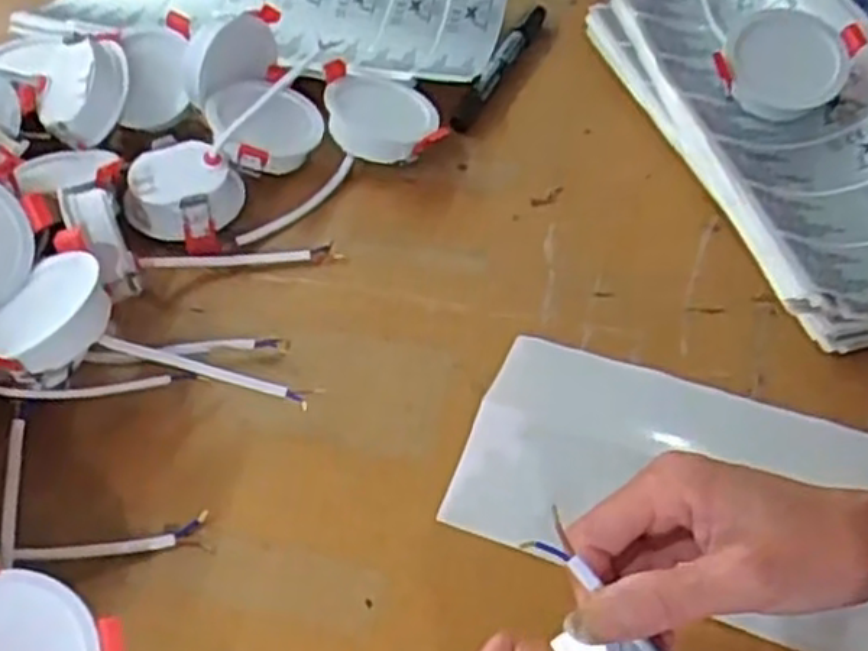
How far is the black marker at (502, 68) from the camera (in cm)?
66.1
